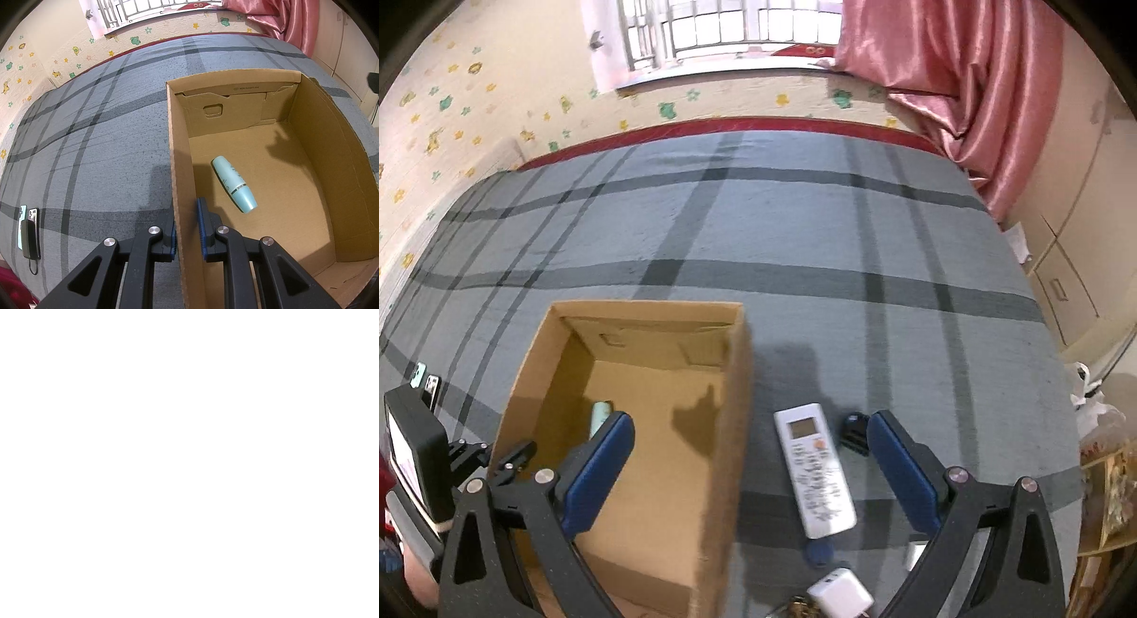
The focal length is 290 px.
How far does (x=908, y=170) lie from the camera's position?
0.560 m

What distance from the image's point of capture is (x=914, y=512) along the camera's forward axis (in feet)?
0.221

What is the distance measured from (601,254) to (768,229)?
0.300 metres

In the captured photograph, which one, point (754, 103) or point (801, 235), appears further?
point (754, 103)

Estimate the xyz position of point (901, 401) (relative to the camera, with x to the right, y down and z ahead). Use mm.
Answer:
(165, 80, 288)

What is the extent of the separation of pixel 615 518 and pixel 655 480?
6.6cm

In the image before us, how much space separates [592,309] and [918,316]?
39.3cm

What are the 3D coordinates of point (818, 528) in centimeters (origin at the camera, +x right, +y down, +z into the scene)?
(5.8, 17.8, 21.4)

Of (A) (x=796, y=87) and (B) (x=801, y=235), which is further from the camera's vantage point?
(A) (x=796, y=87)

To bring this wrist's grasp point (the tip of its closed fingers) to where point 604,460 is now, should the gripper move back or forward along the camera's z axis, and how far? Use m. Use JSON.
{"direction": "back", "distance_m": 0.047}

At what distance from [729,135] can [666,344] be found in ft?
2.172

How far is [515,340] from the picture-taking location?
372 millimetres

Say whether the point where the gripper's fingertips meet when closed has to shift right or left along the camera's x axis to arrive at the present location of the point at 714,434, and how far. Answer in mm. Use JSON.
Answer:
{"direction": "left", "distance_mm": 41}

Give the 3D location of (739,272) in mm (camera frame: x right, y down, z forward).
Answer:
(-18, -82, 409)

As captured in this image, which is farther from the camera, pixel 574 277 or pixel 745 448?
pixel 574 277

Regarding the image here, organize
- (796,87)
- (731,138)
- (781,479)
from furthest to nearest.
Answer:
(796,87), (731,138), (781,479)

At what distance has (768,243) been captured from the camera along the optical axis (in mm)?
438

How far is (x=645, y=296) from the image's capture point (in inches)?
15.48

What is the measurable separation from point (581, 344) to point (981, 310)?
1.837 feet

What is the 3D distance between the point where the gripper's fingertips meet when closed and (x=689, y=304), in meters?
0.132

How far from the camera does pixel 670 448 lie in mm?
279

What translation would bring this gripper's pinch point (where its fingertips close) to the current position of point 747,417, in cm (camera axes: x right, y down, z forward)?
(-0.6, 4.8, 14.3)

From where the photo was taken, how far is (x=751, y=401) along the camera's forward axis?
28.6cm

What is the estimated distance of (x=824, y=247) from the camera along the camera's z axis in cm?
42.8

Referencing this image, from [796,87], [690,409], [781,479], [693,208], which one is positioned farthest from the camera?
[796,87]

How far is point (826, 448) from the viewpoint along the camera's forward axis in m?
0.261

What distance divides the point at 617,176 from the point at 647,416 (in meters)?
0.627
